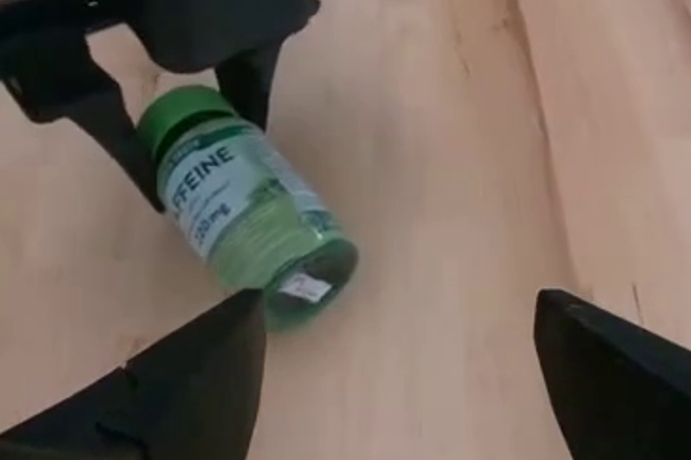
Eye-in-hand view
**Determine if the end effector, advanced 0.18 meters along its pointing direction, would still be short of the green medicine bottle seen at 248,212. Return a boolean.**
false

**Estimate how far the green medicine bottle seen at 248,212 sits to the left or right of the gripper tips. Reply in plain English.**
Something like 0.046 meters to the left.

